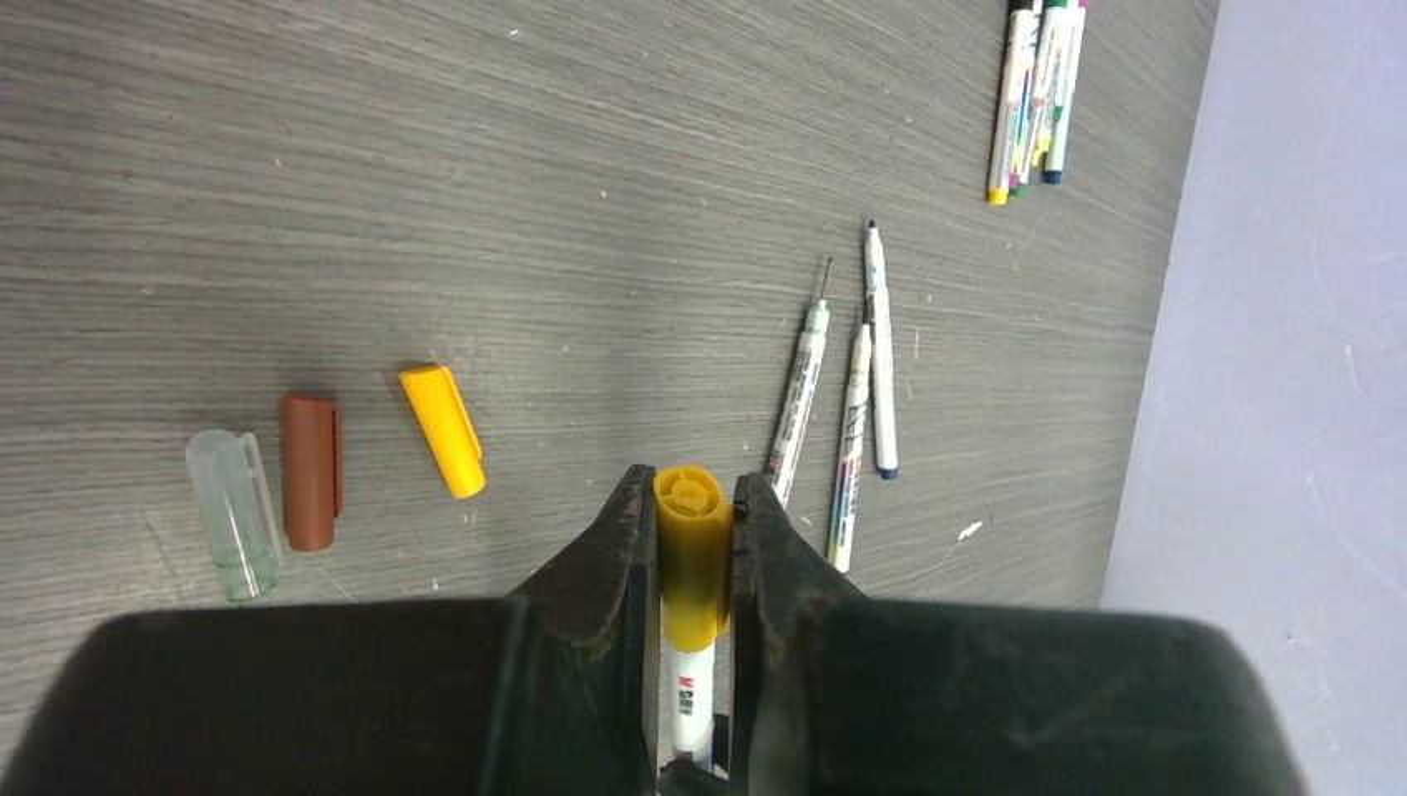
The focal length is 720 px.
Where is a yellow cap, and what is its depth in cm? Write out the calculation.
Pixel: (432, 390)
Opposite edges: (422, 368), (472, 494)
Span in pixels = √((472 - 422)² + (494 - 368)²) = 136 px
True span ≈ 4.1 cm
Depth = focal length × true span / span in pixels = 720 × 4.1 / 136 = 21.7 cm
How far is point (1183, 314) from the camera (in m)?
0.627
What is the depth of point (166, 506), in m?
0.173
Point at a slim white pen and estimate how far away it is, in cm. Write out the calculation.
Pixel: (886, 438)
Opposite edges: (874, 221), (888, 479)
Span in pixels = √((888 - 874)² + (479 - 221)²) = 258 px
True span ≈ 12.9 cm
Depth = focal length × true span / span in pixels = 720 × 12.9 / 258 = 36.0 cm
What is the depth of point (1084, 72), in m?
0.451
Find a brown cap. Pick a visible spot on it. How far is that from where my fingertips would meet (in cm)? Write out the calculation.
Where the fingertips would meet: at (691, 488), depth ≈ 14.9 cm
Brown cap: at (309, 415), depth ≈ 18.2 cm
Ahead = object depth - fingertip depth = 18.2 - 14.9 = 3.3 cm
Right of the fingertips ≈ -9.8 cm
Down from the fingertips ≈ -1.5 cm
Straight-line distance = √(ahead² + right² + down²) = √(3.3² + (-9.8)² + (-1.5)²) = 10.4 cm
